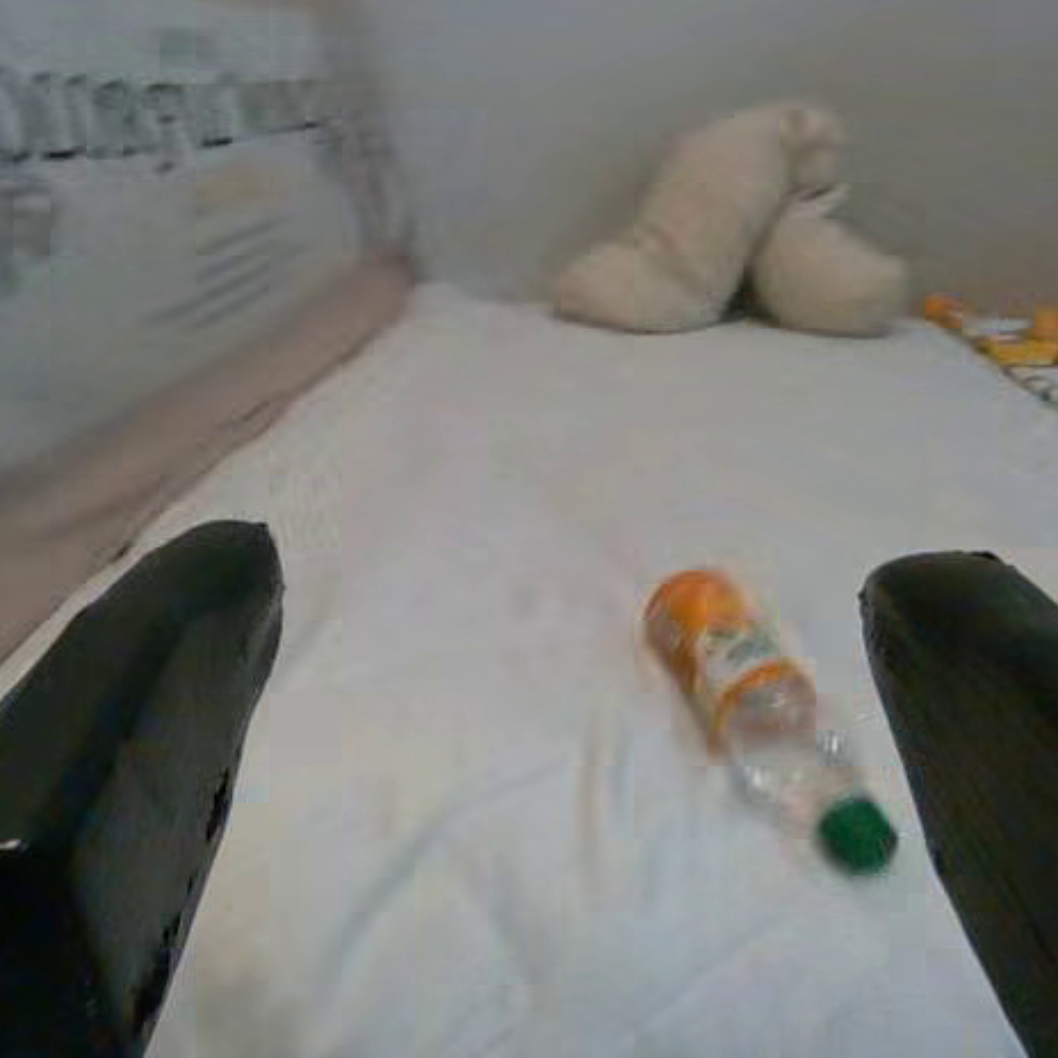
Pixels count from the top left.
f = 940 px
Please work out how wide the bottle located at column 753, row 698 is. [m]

Approx. 0.051 meters.

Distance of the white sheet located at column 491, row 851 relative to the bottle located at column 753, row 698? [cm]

Approx. 14.6 centimeters.

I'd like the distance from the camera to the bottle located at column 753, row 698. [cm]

Approx. 45.0 centimeters.

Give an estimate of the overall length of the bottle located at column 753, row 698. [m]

Approx. 0.173 meters.

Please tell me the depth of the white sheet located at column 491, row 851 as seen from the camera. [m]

Approx. 0.402 meters.

